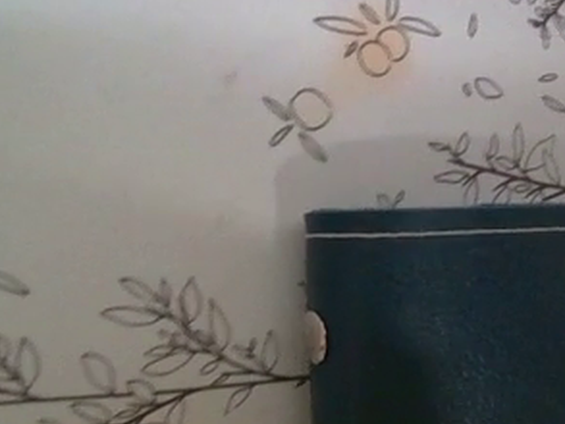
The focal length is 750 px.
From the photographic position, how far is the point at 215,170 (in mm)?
98

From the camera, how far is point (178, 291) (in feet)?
0.315

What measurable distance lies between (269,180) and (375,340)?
1.00 inches

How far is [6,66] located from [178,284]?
0.031 metres

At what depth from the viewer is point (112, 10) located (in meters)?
0.094

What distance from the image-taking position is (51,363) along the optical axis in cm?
9.0

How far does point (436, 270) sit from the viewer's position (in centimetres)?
9.4

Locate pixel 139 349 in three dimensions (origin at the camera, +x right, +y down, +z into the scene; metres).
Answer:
(-0.017, 0.017, 0.094)

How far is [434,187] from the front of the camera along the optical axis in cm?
11.2

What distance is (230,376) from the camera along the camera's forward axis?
9.8 centimetres

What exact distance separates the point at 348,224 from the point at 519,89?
0.144ft

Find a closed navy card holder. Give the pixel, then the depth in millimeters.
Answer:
(525,388), 96 millimeters

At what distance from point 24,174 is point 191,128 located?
2.0 cm

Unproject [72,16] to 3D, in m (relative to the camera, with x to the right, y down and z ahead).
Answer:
(-0.024, -0.022, 0.093)

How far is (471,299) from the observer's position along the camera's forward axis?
94 mm
